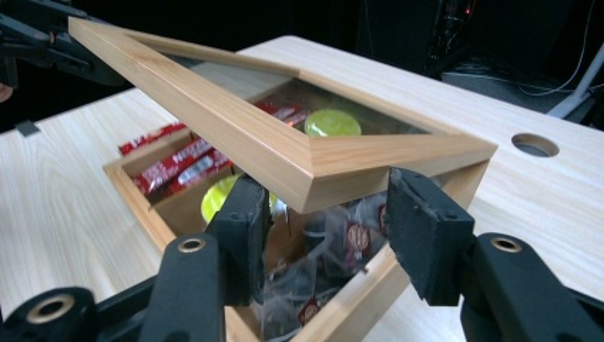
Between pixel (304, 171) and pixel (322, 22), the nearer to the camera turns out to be pixel (304, 171).
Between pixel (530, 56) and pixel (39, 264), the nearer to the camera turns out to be pixel (39, 264).
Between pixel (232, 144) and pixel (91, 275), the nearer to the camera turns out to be pixel (232, 144).
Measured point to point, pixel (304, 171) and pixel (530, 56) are 196.8 centimeters apart.
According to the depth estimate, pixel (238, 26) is 130.1 centimeters from the camera.
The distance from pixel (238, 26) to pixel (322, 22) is 58.7 centimeters.
